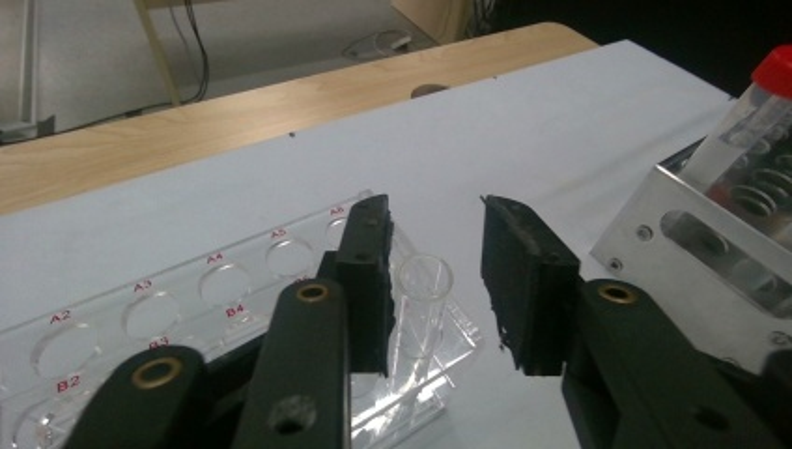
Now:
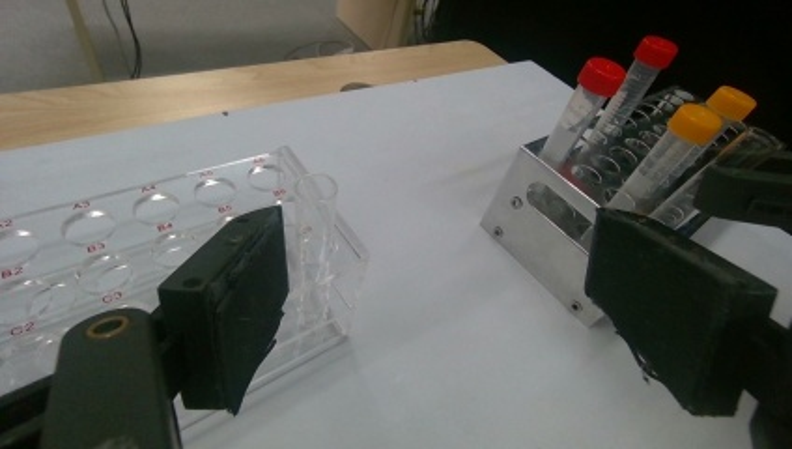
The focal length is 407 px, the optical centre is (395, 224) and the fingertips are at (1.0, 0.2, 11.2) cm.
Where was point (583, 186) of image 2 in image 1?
[750, 217]
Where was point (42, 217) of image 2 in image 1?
[101, 304]
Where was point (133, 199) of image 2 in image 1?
[198, 273]
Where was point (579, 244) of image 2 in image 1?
[741, 290]
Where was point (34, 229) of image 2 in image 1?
[93, 320]
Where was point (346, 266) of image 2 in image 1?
[455, 356]
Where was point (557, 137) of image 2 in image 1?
[707, 152]
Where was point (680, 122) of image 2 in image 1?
out of view
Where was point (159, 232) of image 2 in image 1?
[228, 317]
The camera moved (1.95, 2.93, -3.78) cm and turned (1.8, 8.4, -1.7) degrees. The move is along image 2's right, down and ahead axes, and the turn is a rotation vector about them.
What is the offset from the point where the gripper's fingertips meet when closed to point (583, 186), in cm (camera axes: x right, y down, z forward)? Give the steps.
Match in image 1: (750, 217)
Lens distortion: small
Without the rotation = (750, 217) rotated by (-1.8, -8.4, 1.7) degrees = (656, 238)
Shift in x = 656 - 583 = 73 px
Pixels from centre = 656 - 395 = 261 px
Depth = (focal length · move right - pixels from centre · move ahead) / shift = (407 · 1.95 - 261 · (-3.78)) / 73 = (793.65 - (-986.58)) / 73 = 1780.23 / 73 = 24.4 cm
Right of the camera = (x - centre x) · depth / focal length = (583 - 395) · 24.4 / 407 = 11.3 cm
Down from the camera = (y - centre y) · depth / focal length = (186 - 224) · 24.4 / 407 = -2.3 cm
Offset = (right, down, depth) - fingertips = (11.3, -2.3, 24.4) - (1.0, 0.2, 11.2) = (10.3, -2.5, 13.2) cm
Between the fingers? no
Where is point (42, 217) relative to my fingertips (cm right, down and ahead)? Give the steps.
Match in image 1: (101, 304)
Lens distortion: small
Without the rotation = (101, 304) rotated by (-1.8, -8.4, 1.7) degrees = (-7, 318)
Shift in y = 318 - 217 = 101 px
Pixels from centre = 318 - 224 = 94 px
Depth = (focal length · move down - pixels from centre · move ahead) / shift = (407 · 2.93 - 94 · (-3.78)) / 101 = (1192.51 - (-355.32)) / 101 = 1547.83 / 101 = 15.3 cm
Right of the camera ≈ -13.5 cm
Down from the camera ≈ -0.3 cm
Offset = (right, down, depth) - fingertips = (-13.5, -0.3, 15.3) - (1.0, 0.2, 11.2) = (-14.5, -0.5, 4.1) cm
Between the fingers? no
